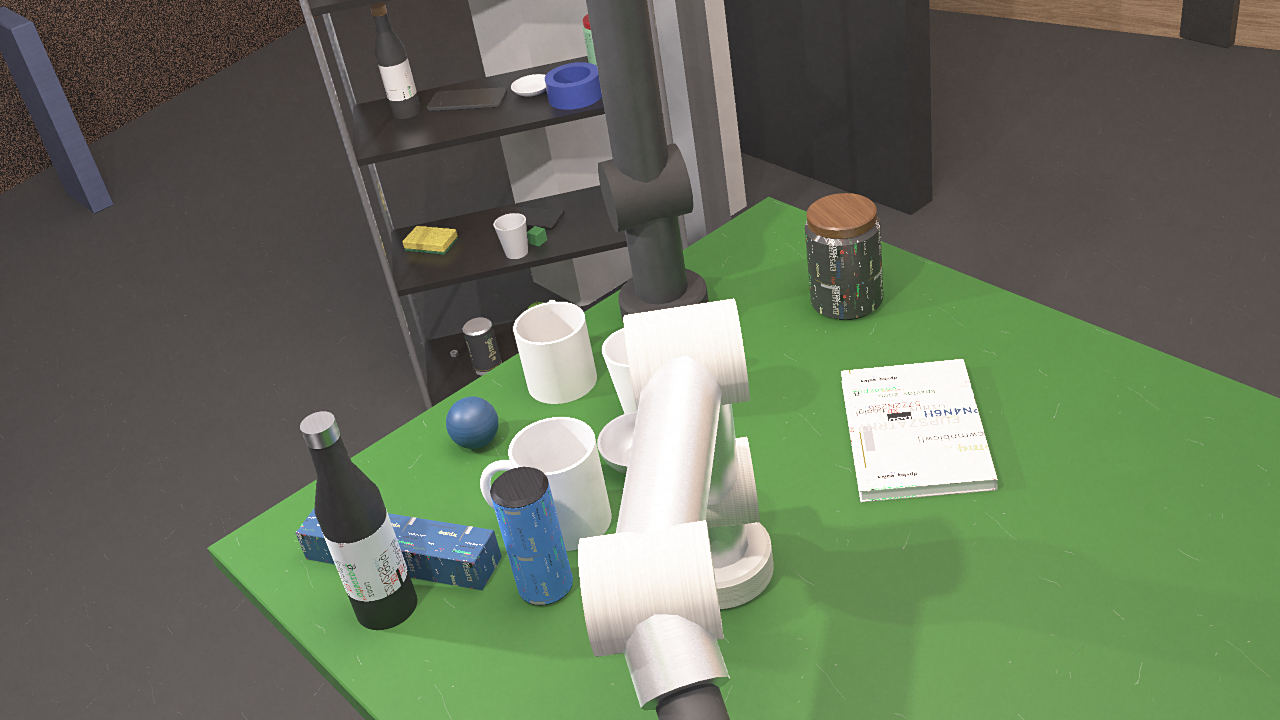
Q: Which one's further back, the book @ (916, 431) or point (666, 305)?
A: Point (666, 305).
Q: quick q: the bottle @ (357, 530) under 2 m from the cam? Answer yes or no.
A: Yes.
Q: Estimate the real-world distance between the mug @ (557, 360) and the jar @ (844, 256). (in m) Round it.
A: Roughly 0.3 m.
Q: Estimate the distance from the camera to the mug @ (557, 360). (in m) Round it.
A: Roughly 1.5 m.
Q: what is distance of the jar @ (844, 256) to the camera
(in m) Round it.
A: Roughly 1.5 m.
